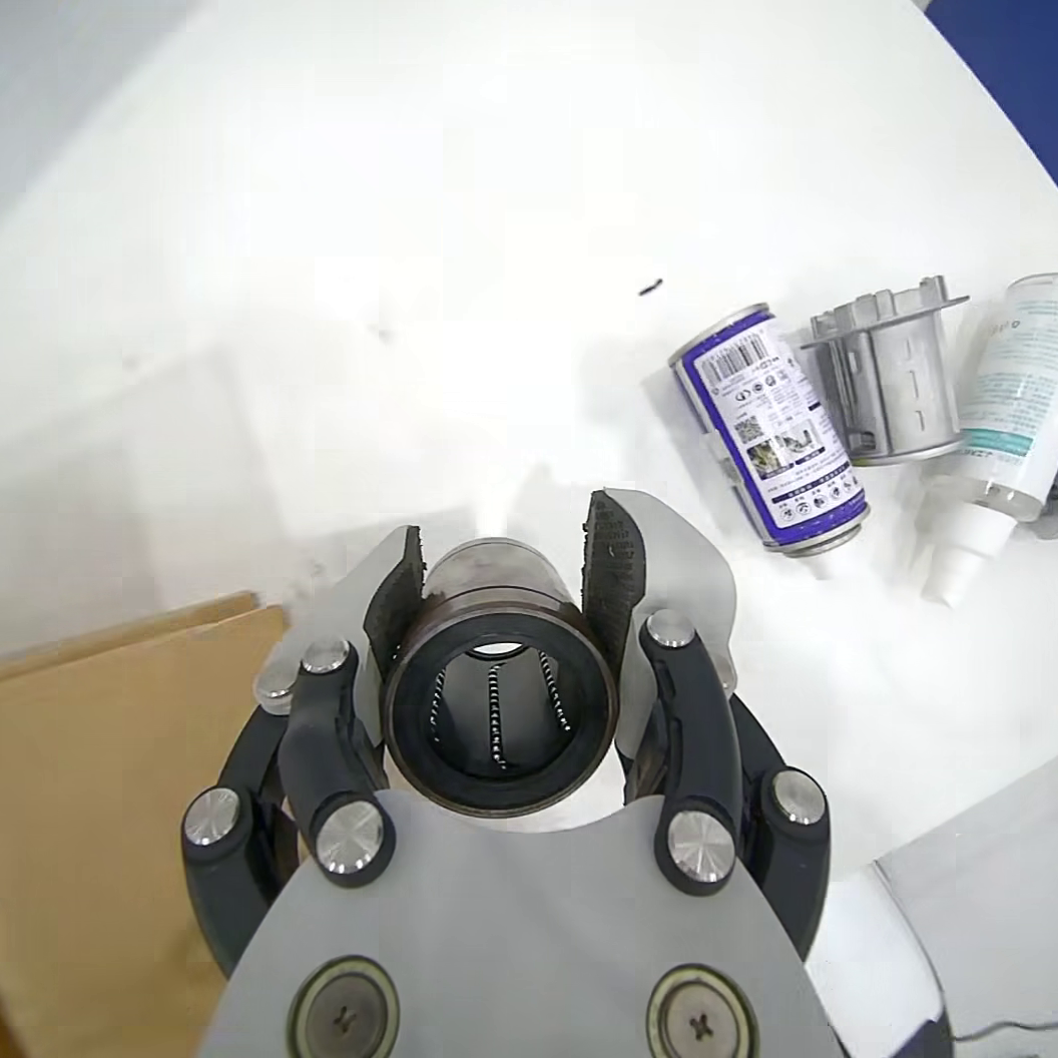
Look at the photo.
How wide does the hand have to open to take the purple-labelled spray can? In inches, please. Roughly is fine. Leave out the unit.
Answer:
2
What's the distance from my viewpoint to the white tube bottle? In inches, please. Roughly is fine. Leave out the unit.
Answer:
7
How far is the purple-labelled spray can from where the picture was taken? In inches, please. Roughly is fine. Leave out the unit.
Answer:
7
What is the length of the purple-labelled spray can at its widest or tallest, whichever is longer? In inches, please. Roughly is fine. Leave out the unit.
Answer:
4
